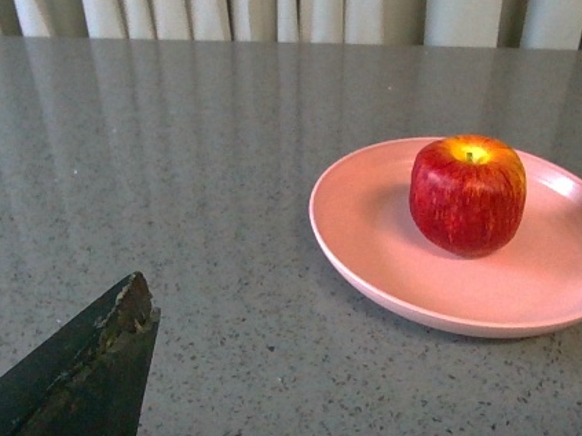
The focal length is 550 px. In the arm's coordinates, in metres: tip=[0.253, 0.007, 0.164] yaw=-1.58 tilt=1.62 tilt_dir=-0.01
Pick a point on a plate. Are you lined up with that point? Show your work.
Plate: pixel (460, 301)
Where the gripper would land if lowered straight down: below the image
Error right in the image ≈ 0.074 m
Error up in the image ≈ 0.157 m
Image right, in the arm's axes = (cos(yaw), sin(yaw)) = (cos(-1.58), sin(-1.58)) = (-0.009, -1.000)
Image up, in the arm's axes = (-sin(yaw), cos(yaw)) = (1.000, -0.009)
Move = error right × image right + error up × image up = 0.074 × (-0.009, -1.000) + 0.157 × (1.000, -0.009) = (0.156, -0.075) m
New position = tip + move = (0.253, 0.007) + (0.156, -0.075) = (0.409, -0.068) m
Length of the move = √(0.156² + (-0.075)²) = 0.173 m
Lined up (within 0.02 m)? 0.173 ≥ 0.02, so no
